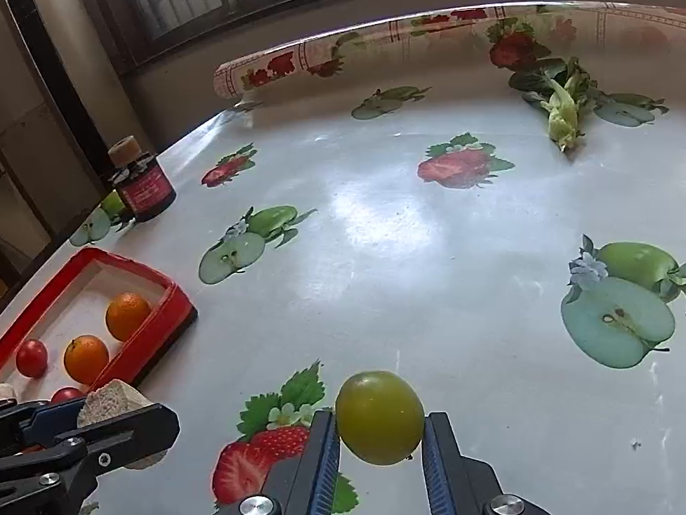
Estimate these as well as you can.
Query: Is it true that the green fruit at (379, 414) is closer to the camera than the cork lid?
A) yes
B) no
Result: A
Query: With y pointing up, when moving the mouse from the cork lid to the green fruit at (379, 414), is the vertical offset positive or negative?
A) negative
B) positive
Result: A
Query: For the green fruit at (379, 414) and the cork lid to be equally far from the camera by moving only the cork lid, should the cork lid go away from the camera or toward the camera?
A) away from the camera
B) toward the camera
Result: B
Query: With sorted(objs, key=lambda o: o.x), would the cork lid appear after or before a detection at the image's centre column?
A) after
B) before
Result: B
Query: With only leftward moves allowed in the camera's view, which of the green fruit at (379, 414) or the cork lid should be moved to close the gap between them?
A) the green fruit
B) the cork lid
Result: A
